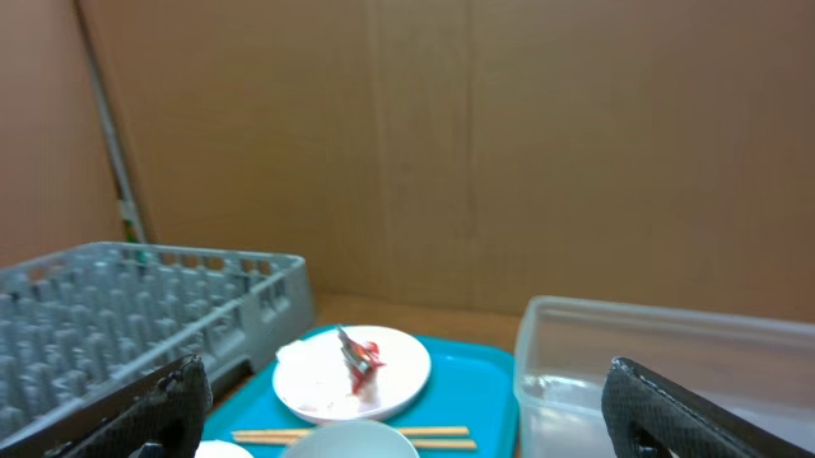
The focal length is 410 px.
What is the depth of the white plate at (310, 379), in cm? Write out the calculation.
Physical size ≈ 18.5 cm
Opposite edges: (272, 378), (430, 368)
Size in the image = sqrt((430 - 272)^2 + (378 - 368)^2) = 158 px
Distance from the camera = focal length * physical size / size in the image = 410 * 18.5 / 158 = 48.0 cm
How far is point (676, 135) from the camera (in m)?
0.497
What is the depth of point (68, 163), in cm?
91.3
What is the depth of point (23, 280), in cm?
69.3
